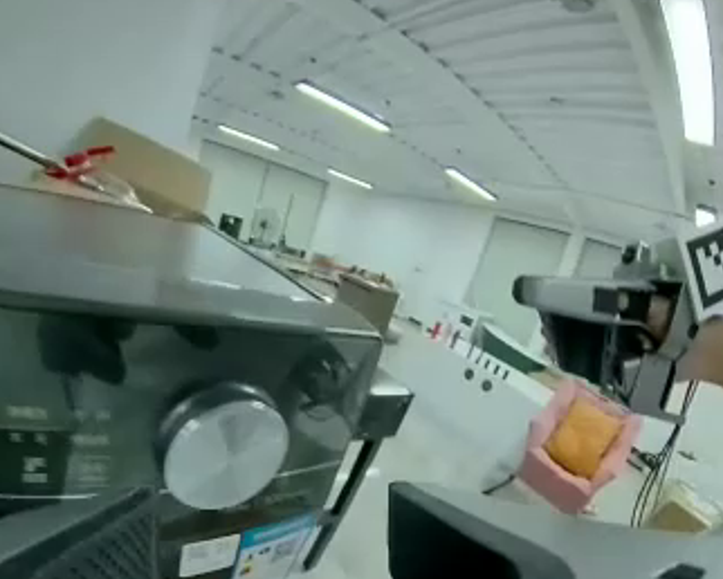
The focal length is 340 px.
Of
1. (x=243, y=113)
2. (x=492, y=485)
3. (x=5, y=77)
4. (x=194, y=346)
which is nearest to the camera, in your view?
(x=194, y=346)

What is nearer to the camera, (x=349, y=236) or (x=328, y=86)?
(x=328, y=86)

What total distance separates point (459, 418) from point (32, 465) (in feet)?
10.792

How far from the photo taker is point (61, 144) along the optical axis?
3.195 ft

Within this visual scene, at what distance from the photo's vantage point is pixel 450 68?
9.002ft

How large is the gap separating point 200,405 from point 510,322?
5983 mm

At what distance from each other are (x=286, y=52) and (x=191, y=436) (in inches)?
151.39

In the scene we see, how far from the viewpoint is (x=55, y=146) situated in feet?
3.141

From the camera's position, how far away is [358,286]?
4.704 meters

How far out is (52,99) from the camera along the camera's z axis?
0.891 meters

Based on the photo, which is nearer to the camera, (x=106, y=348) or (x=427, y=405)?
(x=106, y=348)

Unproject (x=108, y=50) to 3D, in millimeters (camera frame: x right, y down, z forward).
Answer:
(-933, -1015, 972)

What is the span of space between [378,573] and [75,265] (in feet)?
5.544

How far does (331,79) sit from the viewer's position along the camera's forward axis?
135.23 inches

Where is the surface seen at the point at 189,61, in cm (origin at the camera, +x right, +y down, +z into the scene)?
(-68.7, -103.4, 122.2)

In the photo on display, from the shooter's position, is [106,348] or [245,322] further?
[245,322]

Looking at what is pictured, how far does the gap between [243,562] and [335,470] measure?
95mm

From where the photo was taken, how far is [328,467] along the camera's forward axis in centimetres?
21.4

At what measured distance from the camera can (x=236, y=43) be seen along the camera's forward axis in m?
2.950

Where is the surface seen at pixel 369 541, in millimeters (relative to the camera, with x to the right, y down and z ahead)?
(98, 1197, 1397)

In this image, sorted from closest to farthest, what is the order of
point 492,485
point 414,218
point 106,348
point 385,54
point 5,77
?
point 106,348 < point 5,77 < point 492,485 < point 385,54 < point 414,218

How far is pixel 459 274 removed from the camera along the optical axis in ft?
19.704

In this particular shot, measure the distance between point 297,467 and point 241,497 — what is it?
0.169ft
